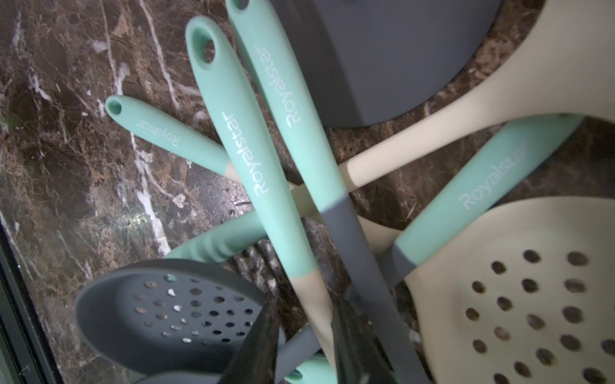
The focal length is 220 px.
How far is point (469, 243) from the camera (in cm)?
10.3
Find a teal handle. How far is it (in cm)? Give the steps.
Position in the image: (133, 114)
Edges: (160, 146), (175, 118)
Apparent size = sqrt((175 - 160)**2 + (146 - 118)**2) = 32 px
Physical size ~ 1.9 cm
Depth = focal length * physical size / apparent size = 220 * 1.9 / 32 = 13.1 cm
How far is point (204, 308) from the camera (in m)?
0.109
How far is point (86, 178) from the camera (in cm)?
17.0
